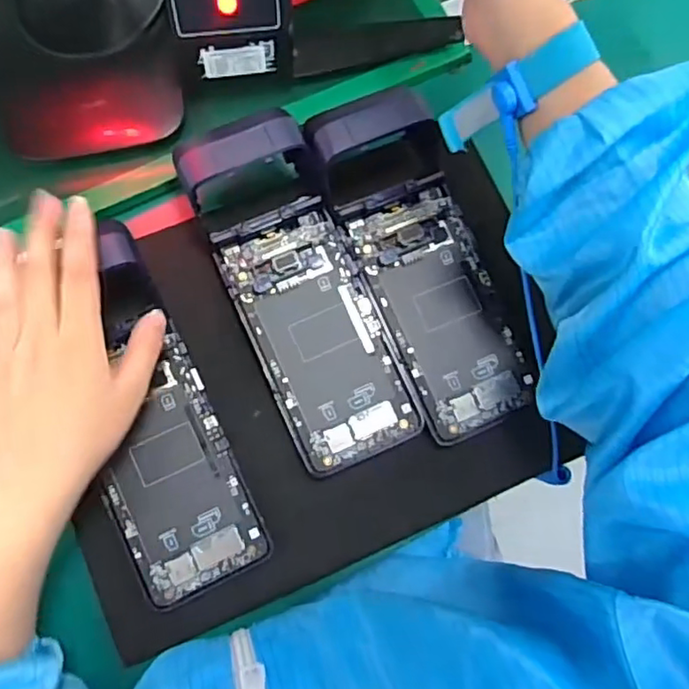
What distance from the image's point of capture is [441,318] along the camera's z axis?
15.80 inches

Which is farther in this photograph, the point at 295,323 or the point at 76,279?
the point at 295,323

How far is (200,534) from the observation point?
35.8 centimetres

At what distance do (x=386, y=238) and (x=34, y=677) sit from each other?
31.3 centimetres

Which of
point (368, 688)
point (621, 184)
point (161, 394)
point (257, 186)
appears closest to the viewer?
point (368, 688)

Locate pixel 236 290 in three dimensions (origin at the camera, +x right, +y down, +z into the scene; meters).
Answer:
(-0.069, -0.034, 0.391)

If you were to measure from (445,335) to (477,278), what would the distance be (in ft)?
0.148

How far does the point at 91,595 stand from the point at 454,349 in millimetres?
270

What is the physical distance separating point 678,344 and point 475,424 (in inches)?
5.64

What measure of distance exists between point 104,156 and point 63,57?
0.210 feet

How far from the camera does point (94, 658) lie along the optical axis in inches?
13.85

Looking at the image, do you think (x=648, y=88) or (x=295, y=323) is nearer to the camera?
(x=648, y=88)

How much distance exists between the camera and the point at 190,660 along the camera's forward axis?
27.9 centimetres

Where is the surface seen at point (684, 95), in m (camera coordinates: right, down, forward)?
(0.156, -0.114, 0.288)

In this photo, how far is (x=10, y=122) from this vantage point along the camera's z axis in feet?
1.303

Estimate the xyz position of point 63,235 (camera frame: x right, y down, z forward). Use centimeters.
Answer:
(-14.4, -5.6, 31.0)

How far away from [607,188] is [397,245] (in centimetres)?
13.6

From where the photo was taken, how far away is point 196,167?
14.67 inches

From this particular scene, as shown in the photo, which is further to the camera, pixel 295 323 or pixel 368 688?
pixel 295 323

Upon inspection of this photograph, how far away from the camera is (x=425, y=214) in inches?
16.20

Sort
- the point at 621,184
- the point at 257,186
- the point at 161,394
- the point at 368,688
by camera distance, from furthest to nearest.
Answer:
1. the point at 257,186
2. the point at 161,394
3. the point at 621,184
4. the point at 368,688

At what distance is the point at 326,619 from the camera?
0.305 m

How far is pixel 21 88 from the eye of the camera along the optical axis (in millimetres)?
396
